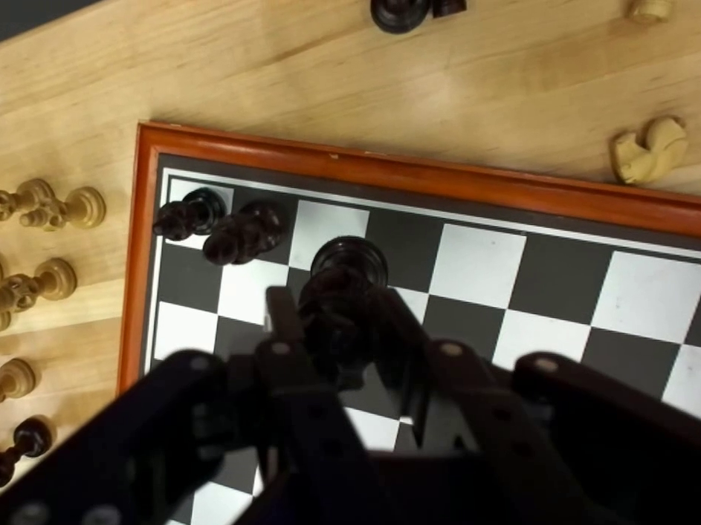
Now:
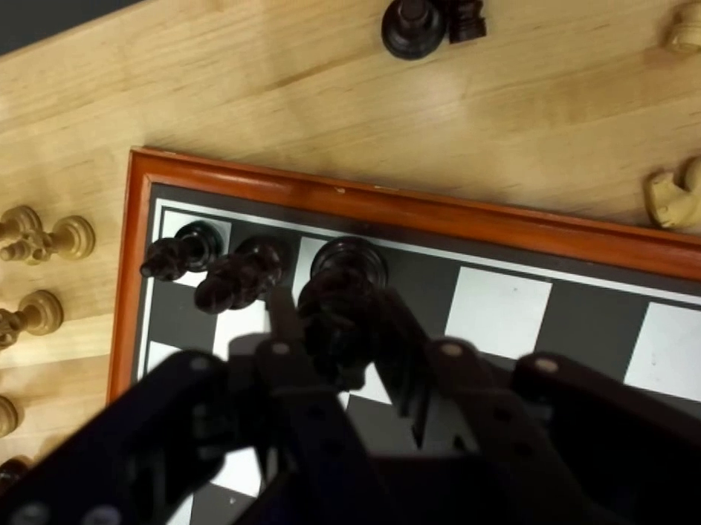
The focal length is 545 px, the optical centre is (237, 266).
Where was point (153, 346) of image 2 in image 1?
[162, 307]
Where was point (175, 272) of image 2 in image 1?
[183, 232]
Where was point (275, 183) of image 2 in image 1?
[274, 151]
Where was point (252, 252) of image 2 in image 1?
[254, 214]
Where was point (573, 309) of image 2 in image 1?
[546, 260]
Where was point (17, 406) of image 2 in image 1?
[34, 368]
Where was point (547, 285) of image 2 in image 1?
[522, 238]
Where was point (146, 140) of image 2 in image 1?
[153, 114]
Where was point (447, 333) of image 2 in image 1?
[433, 285]
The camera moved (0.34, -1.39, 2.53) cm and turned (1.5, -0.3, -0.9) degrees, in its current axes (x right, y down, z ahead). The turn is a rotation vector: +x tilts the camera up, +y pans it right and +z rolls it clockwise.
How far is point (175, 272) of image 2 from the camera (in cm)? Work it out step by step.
Match in image 1: (183, 232)
Lens distortion: small
Without the rotation = (183, 232) rotated by (-1.5, 0.3, 0.9) degrees = (186, 245)
Disparity in y = 245 - 272 = -27 px
Pixels from centre = 245 - 266 = -21 px
Depth = (focal length * move down - pixels from centre * move ahead) / disparity = (545 * (-1.39) - (-21) * 2.53) / (-27) = (-757.55 - (-53.13)) / (-27) = -704.42 / (-27) = 26.1 cm
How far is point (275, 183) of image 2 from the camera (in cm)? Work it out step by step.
Match in image 1: (274, 151)
Lens distortion: small
Without the rotation = (274, 151) rotated by (-1.5, 0.3, 0.9) degrees = (278, 166)
Disparity in y = 166 - 183 = -17 px
Pixels from centre = 166 - 266 = -100 px
Depth = (focal length * move down - pixels from centre * move ahead) / disparity = (545 * (-1.39) - (-100) * 2.53) / (-17) = (-757.55 - (-253)) / (-17) = -504.55 / (-17) = 29.7 cm
